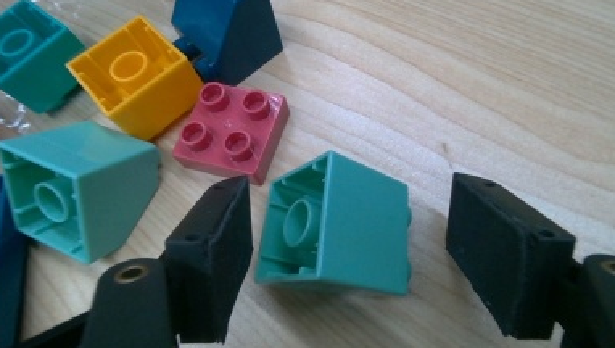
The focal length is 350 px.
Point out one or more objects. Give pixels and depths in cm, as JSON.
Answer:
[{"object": "teal sloped block", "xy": [338, 223], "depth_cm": 8.0}, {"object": "yellow-orange block", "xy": [132, 78], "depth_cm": 11.8}, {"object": "dark blue sloped block", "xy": [224, 24], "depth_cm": 11.9}, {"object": "pink studded block", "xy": [232, 132], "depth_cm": 11.4}]

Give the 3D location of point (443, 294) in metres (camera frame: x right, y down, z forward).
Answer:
(0.039, 0.034, 0.098)

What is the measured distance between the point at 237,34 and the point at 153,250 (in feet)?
0.257

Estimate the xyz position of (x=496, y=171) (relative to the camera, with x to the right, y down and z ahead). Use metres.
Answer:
(0.061, -0.001, 0.111)

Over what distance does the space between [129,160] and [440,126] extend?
0.102m

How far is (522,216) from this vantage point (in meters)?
0.067

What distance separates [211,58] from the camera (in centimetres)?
12.7

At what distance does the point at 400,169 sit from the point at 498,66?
0.056 m

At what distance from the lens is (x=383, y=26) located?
14.1 centimetres

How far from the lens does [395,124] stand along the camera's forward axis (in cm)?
12.3

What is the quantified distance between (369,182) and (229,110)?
6.2cm

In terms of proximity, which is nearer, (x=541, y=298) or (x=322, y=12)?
(x=541, y=298)

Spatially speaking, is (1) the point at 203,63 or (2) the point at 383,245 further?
(1) the point at 203,63

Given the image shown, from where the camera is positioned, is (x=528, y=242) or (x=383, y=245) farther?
(x=383, y=245)

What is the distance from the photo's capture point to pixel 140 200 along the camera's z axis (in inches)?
4.68

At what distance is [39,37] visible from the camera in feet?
0.476

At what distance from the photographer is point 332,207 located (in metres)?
0.077

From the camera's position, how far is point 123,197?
0.111 m
